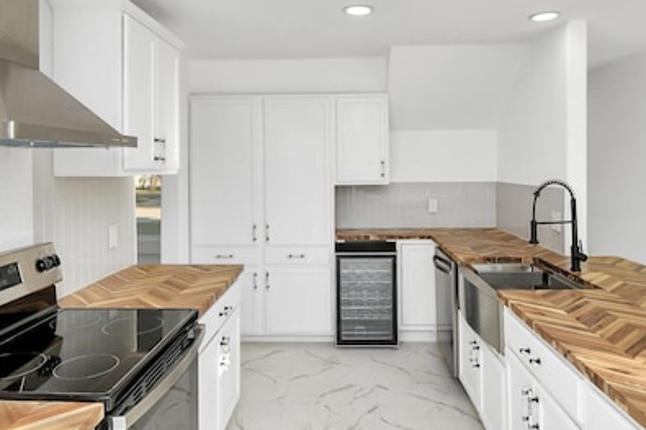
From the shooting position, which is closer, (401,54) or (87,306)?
(87,306)

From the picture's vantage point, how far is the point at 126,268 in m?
2.88

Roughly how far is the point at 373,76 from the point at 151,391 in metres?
3.25

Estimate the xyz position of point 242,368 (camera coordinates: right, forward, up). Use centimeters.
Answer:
(-58, 369, -110)

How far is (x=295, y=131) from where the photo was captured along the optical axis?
4.00 meters

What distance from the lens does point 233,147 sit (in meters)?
4.03

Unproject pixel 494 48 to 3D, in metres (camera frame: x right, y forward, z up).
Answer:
(1.28, 3.57, 1.25)

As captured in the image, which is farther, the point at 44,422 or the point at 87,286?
the point at 87,286

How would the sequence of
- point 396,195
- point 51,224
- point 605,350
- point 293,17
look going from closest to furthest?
point 605,350, point 51,224, point 293,17, point 396,195

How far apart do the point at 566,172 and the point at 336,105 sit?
1816 millimetres

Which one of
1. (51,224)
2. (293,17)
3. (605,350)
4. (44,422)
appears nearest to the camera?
(44,422)

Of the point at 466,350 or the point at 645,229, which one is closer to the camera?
the point at 466,350

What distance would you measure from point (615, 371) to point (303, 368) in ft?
8.46

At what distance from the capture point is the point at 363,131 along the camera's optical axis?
13.2ft

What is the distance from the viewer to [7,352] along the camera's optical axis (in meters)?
1.61

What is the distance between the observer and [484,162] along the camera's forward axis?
14.6ft

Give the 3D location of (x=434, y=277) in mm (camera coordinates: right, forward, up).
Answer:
(899, 4045, -490)

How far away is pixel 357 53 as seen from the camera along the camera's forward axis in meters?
3.85

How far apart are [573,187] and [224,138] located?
102 inches

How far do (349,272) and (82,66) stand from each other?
256 centimetres

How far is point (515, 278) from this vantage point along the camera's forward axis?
304cm

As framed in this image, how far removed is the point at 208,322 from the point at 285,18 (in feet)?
5.88

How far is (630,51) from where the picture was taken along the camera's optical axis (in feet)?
11.9
